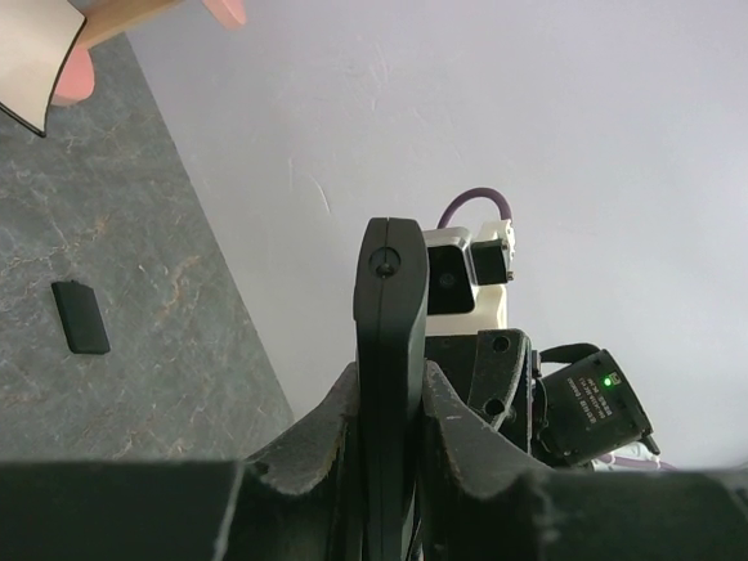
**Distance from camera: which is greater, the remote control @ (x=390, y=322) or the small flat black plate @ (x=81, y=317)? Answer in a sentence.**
Depth comparison of the remote control @ (x=390, y=322) and the small flat black plate @ (x=81, y=317): the farther is the small flat black plate.

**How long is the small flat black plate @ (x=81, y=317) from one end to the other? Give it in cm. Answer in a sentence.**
Based on the photo, the length of the small flat black plate @ (x=81, y=317) is estimated at 6.1 centimetres.

